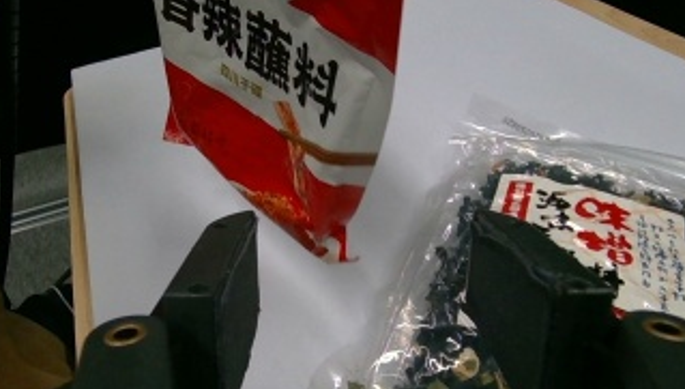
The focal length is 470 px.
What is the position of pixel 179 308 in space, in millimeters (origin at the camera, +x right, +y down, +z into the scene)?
(-24, 17, 67)

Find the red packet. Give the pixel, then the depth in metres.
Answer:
(286,74), 0.162 metres

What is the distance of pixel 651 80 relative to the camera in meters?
0.400

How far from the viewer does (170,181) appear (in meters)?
0.332

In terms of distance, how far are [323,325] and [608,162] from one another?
214 millimetres

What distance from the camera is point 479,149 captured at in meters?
0.324

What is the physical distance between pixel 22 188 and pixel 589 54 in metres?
1.472

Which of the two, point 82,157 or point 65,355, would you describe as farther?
point 82,157

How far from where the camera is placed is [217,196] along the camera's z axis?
317 mm

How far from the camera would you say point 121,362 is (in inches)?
2.27

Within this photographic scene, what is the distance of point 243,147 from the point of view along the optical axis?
0.642 ft

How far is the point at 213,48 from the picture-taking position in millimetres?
181

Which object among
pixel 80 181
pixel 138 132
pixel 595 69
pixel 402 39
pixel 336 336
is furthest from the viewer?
pixel 402 39

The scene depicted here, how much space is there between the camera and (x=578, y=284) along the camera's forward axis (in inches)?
2.79

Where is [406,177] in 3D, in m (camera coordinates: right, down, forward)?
(0.044, -0.012, 0.324)

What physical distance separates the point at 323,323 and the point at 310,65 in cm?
14.3

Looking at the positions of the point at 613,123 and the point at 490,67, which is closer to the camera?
the point at 613,123

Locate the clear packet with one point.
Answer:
(623, 237)

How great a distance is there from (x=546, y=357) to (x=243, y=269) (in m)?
0.052
